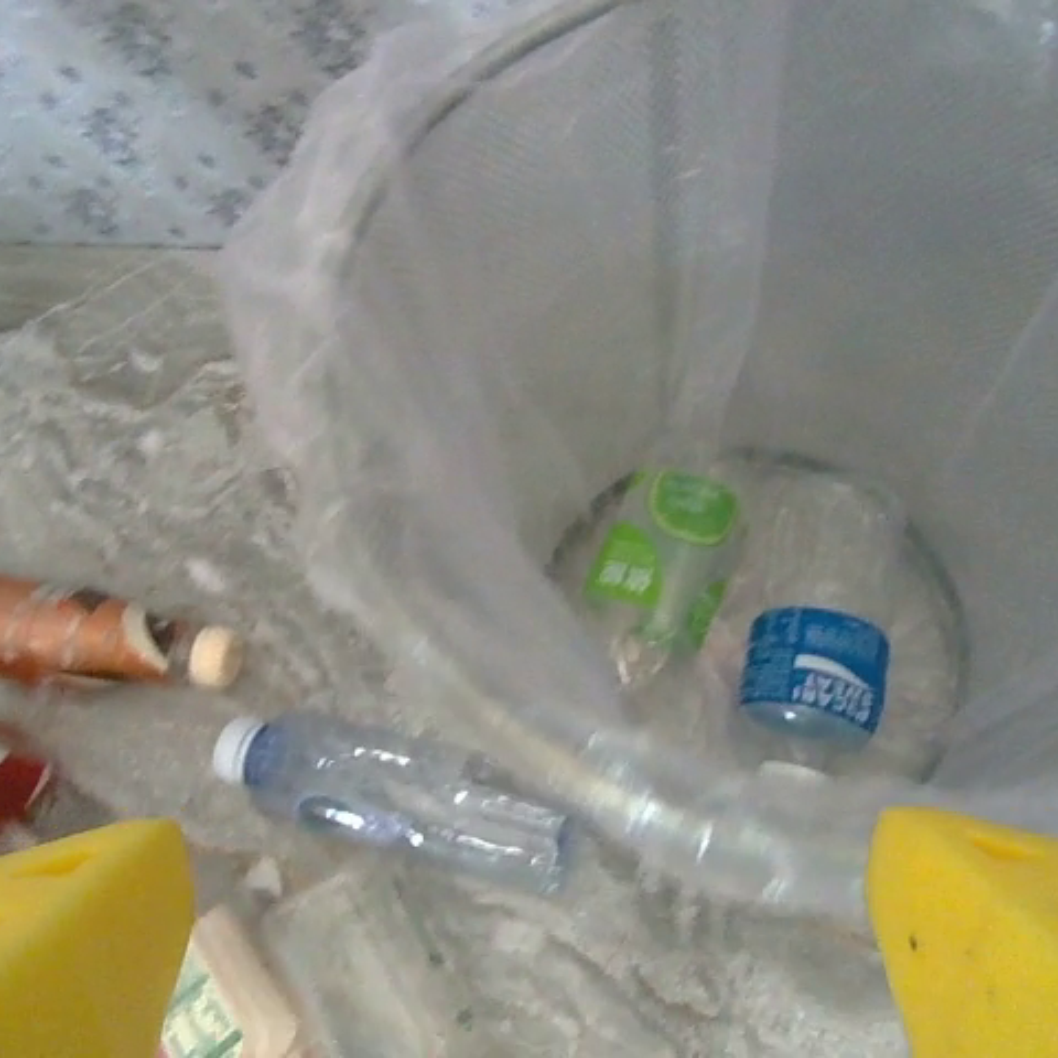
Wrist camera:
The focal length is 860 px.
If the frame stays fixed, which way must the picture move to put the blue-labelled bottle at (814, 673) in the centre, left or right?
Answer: left
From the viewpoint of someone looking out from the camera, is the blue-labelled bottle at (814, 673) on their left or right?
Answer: right
